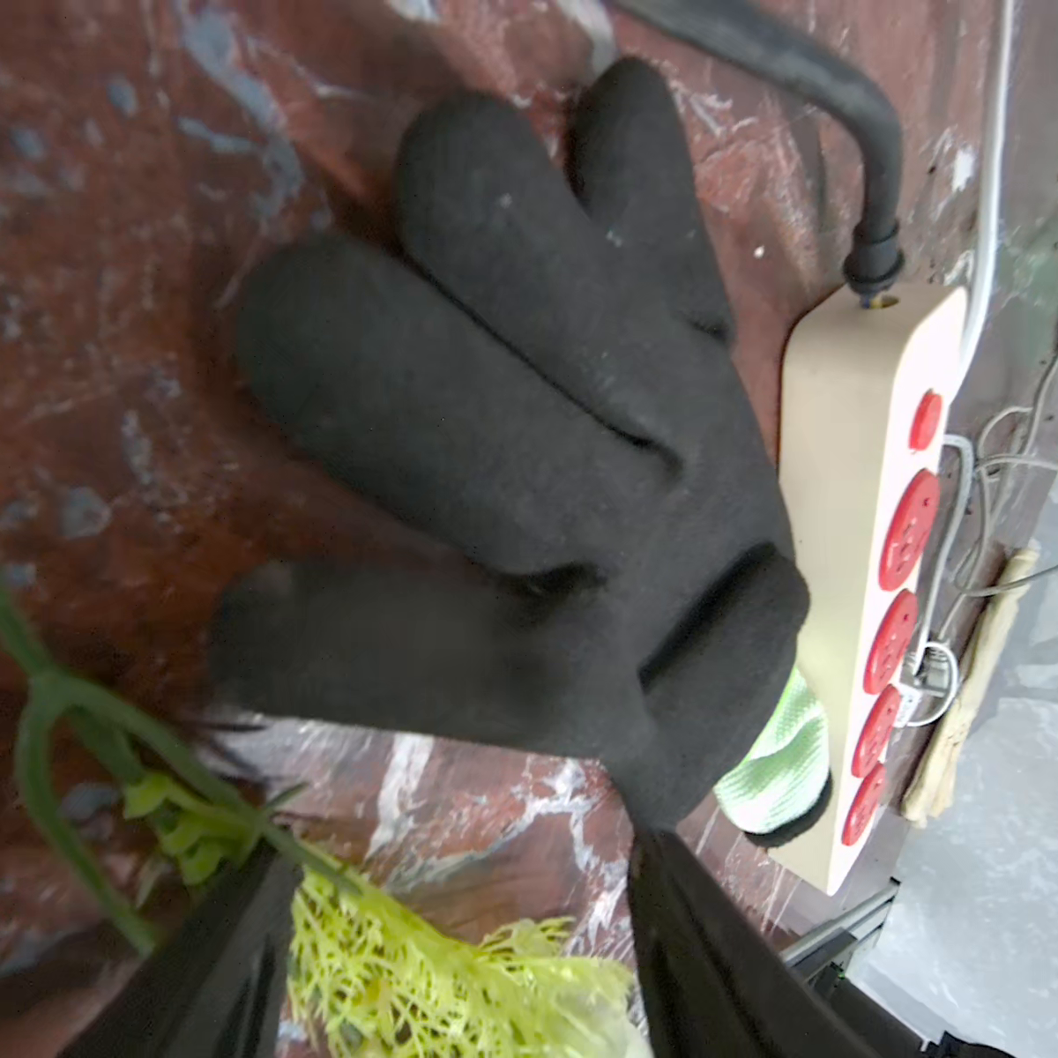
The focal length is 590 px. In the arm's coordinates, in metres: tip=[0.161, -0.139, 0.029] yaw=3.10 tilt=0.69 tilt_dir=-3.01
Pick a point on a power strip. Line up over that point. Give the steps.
Power strip: at (846, 442)
Where the gripper would land: (385, 780)
Error right in the picture ≈ 0.136 m
Error up in the picture ≈ 0.045 m
Picture right, in the arm's axes = (cos(yaw), sin(yaw)) = (cos(3.10), sin(3.10)) = (-0.999, 0.042)
Picture up, in the arm's axes = (-sin(yaw), cos(yaw)) = (-0.042, -0.999)
Move = error right * picture right + error up * picture up = 0.136 * (-0.999, 0.042) + 0.045 * (-0.042, -0.999) = (-0.138, -0.039) m
New position = tip + move = (0.161, -0.139) + (-0.138, -0.039) = (0.023, -0.178) m
Distance to move = sqrt((-0.138)^2 + (-0.039)^2) = 0.143 m
Lined up before moving (within 0.02 m)? 0.143 >= 0.02, so no
